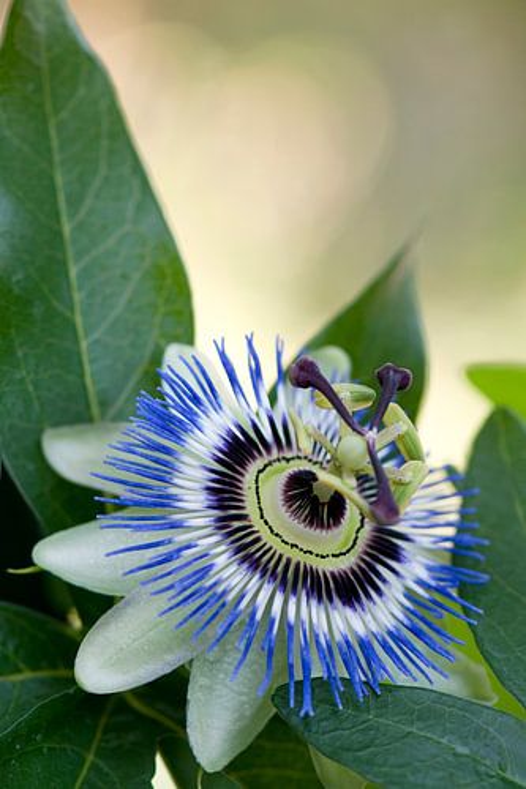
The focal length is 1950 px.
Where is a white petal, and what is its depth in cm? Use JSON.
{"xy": [228, 701], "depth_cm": 30.4}
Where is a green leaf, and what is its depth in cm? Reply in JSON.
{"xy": [383, 330], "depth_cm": 38.1}
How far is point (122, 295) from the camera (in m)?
0.351
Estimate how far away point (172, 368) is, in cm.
33.8
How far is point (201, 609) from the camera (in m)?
0.311
